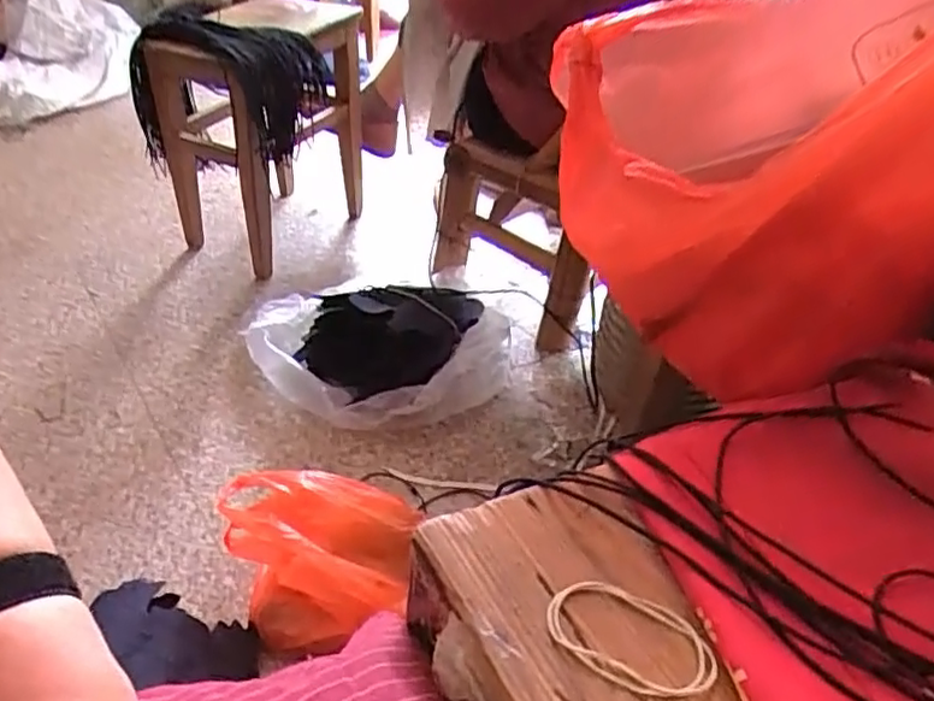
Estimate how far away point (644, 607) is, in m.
0.323
